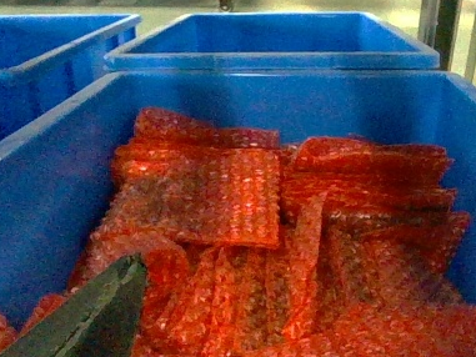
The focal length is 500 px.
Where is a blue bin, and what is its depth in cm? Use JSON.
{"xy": [341, 39], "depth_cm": 95.5}
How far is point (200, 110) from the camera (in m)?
0.512
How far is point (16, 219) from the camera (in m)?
0.304
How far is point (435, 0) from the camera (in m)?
0.762
